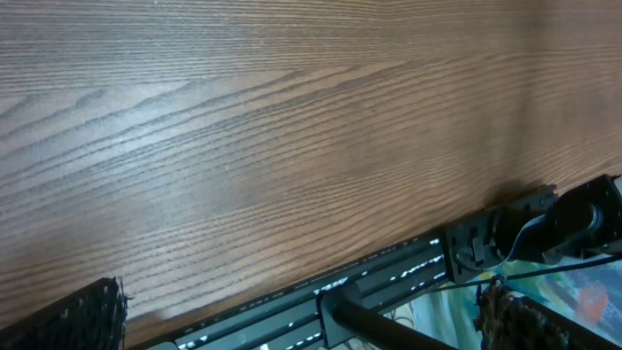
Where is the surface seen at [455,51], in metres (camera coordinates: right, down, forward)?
(0.191, -0.164, 0.491)

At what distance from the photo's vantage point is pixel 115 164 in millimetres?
293

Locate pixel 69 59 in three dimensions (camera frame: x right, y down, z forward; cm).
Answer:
(-18.6, -8.9, 28.0)

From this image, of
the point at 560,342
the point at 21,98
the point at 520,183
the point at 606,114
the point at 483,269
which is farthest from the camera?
the point at 606,114

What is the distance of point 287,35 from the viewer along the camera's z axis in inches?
14.64

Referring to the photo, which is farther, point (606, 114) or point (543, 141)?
point (606, 114)

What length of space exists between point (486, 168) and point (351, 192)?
22.5cm

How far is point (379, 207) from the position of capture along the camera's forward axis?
1.374 ft

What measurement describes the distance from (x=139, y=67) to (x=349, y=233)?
25.6 cm

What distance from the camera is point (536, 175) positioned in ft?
1.858

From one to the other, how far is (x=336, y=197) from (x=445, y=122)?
190mm

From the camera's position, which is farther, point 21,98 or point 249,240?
point 249,240

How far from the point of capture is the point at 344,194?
1.303 ft

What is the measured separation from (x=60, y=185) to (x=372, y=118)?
0.303 meters

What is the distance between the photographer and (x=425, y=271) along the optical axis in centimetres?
42.6

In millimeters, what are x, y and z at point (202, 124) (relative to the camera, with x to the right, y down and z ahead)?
(-96, -45, 328)

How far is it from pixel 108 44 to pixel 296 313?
281 mm

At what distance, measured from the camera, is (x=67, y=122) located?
0.913 ft

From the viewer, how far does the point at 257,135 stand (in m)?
0.353

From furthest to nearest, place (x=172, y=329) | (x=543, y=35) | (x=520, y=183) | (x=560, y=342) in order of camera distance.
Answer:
(x=543, y=35) → (x=520, y=183) → (x=172, y=329) → (x=560, y=342)

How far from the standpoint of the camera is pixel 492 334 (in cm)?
9.3

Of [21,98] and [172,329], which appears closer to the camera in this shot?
[21,98]

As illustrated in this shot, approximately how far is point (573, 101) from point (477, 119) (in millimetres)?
252
